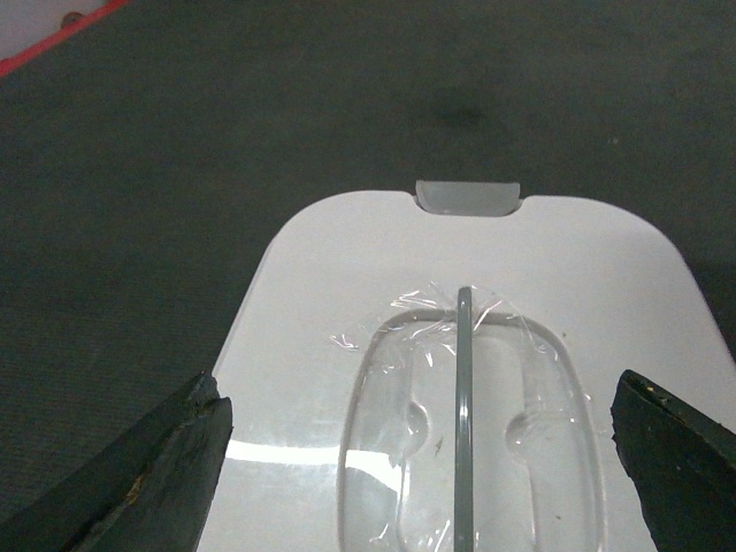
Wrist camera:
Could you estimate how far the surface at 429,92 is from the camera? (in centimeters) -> The depth is 45.3 cm.
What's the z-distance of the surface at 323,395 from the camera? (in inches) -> About 7.0 in from the camera.
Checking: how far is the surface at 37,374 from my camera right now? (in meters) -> Around 0.248 m.
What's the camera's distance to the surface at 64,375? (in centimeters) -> 24.6 cm or so.
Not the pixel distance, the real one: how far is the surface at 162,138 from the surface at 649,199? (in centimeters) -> About 40.5 cm apart.
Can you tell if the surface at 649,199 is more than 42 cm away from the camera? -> No
